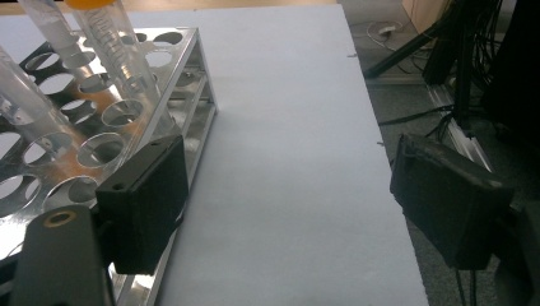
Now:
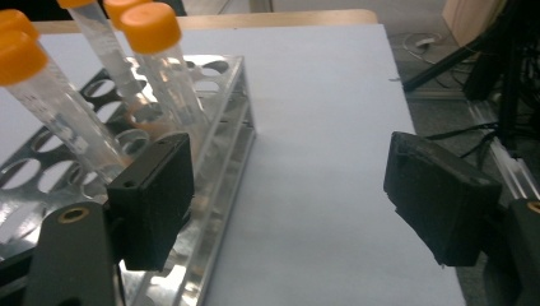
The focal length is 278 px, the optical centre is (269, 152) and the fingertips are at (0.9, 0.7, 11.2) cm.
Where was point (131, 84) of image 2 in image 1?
[78, 56]
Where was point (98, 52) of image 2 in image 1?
[39, 24]
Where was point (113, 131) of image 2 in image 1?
[57, 102]
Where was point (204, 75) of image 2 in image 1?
[156, 46]
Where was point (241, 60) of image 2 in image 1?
[195, 31]
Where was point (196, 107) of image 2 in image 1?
[147, 77]
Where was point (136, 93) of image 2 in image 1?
[83, 65]
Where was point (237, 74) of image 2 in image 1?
[191, 45]
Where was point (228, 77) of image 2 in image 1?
[182, 47]
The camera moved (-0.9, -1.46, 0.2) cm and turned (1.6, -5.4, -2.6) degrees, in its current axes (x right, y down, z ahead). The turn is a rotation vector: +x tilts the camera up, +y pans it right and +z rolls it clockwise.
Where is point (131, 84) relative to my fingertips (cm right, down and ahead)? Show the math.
Match in image 1: (78, 56)
Lens distortion: small
With the camera's turn undone = (78, 56) rotated by (-1.6, 5.4, 2.6) degrees = (120, 62)
Shift in y = 62 - 84 = -22 px
Pixels from centre = 62 - 152 = -90 px
Depth = (focal length · move down - pixels from centre · move ahead) / shift = (278 · (-1.46) - (-90) · 0.2) / (-22) = (-405.88 - (-18)) / (-22) = -387.88 / (-22) = 17.6 cm
Right of the camera = (x - centre x) · depth / focal length = (131 - 269) · 17.6 / 278 = -8.7 cm
Down from the camera = (y - centre y) · depth / focal length = (84 - 152) · 17.6 / 278 = -4.3 cm
Offset = (right, down, depth) - fingertips = (-8.7, -4.3, 17.6) - (0.9, 0.7, 11.2) = (-9.6, -5.0, 6.4) cm
Would closing now pinch that exact spot? no
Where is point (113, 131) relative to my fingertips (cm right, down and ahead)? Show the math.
Match in image 1: (57, 102)
Lens distortion: small
With the camera's turn undone = (57, 102) rotated by (-1.6, 5.4, 2.6) degrees = (99, 105)
Shift in y = 105 - 131 = -26 px
Pixels from centre = 105 - 152 = -47 px
Depth = (focal length · move down - pixels from centre · move ahead) / shift = (278 · (-1.46) - (-47) · 0.2) / (-26) = (-405.88 - (-9.4)) / (-26) = -396.48 / (-26) = 15.2 cm
Right of the camera = (x - centre x) · depth / focal length = (113 - 269) · 15.2 / 278 = -8.5 cm
Down from the camera = (y - centre y) · depth / focal length = (131 - 152) · 15.2 / 278 = -1.1 cm
Offset = (right, down, depth) - fingertips = (-8.5, -1.1, 15.2) - (0.9, 0.7, 11.2) = (-9.4, -1.8, 4.0) cm
Would closing now pinch that exact spot? no
